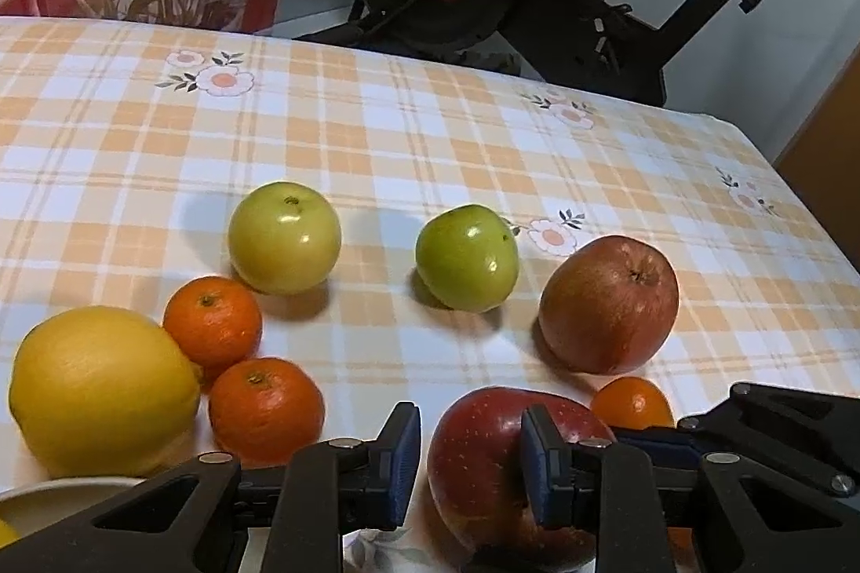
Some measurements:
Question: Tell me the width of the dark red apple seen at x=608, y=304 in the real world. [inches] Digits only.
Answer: 2.7

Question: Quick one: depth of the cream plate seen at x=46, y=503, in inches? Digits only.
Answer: 5.1

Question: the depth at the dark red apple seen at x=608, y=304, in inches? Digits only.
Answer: 9.6

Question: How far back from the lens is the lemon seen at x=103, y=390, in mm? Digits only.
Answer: 143

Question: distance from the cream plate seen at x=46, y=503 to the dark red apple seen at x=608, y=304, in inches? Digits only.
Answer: 8.7

